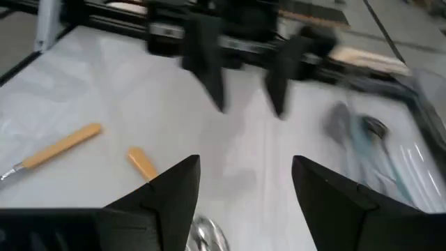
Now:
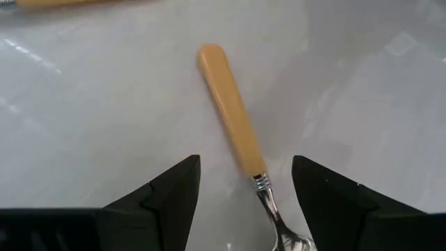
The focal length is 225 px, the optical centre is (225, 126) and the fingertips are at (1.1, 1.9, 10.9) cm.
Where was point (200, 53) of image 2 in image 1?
[128, 152]
